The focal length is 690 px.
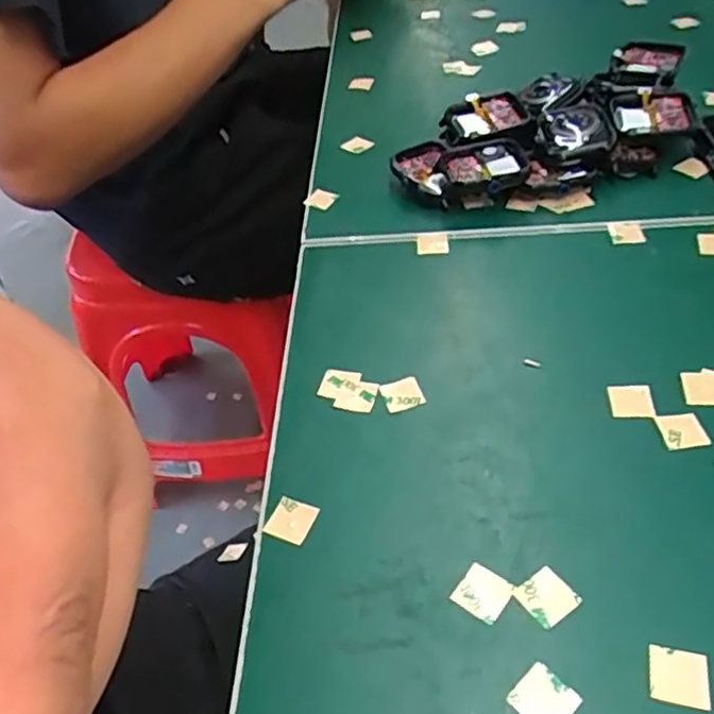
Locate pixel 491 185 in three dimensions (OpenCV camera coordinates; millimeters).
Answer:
(68, -87, 349)

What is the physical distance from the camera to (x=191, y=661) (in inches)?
14.05

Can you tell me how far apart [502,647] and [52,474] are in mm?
149

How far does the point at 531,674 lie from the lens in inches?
7.74

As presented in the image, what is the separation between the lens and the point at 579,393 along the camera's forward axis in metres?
0.270

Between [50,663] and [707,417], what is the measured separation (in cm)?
23.8

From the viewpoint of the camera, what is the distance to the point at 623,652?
0.652 feet

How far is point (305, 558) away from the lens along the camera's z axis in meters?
0.231

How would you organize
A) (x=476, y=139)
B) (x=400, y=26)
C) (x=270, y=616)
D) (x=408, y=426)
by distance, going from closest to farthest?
(x=270, y=616)
(x=408, y=426)
(x=476, y=139)
(x=400, y=26)

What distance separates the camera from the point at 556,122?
14.75 inches

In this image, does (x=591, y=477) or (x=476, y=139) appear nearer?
(x=591, y=477)

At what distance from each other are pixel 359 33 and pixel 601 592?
0.474m

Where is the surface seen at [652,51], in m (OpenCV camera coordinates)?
(0.175, -0.181, 0.410)

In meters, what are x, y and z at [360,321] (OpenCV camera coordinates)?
(0.002, -0.016, 0.311)

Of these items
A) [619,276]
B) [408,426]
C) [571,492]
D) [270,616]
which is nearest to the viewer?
[270,616]

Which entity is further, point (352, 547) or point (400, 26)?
point (400, 26)

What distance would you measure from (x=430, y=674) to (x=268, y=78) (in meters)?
0.730

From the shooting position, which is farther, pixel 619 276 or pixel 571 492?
pixel 619 276

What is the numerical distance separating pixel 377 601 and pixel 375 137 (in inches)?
11.83

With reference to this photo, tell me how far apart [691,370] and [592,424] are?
0.047 metres

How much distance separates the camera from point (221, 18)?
588 mm

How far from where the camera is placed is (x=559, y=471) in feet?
0.813

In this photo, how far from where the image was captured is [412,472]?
252mm
